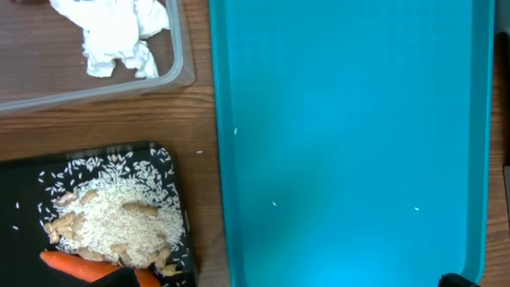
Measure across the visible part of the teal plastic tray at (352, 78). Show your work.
Real span ≈ 30.3 cm
Edge pixels: (220, 158), (488, 158)
Span in the image = 488 - 220 = 268 px
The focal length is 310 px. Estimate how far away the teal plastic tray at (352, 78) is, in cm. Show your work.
Distance = focal length · real span / span in the image = 310 · 30.3 / 268 = 35.0 cm
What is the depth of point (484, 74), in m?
0.343
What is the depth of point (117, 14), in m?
0.293
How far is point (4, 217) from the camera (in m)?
0.349
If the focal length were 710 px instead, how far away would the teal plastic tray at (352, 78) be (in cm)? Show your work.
Distance = focal length · real span / span in the image = 710 · 30.3 / 268 = 80.3 cm
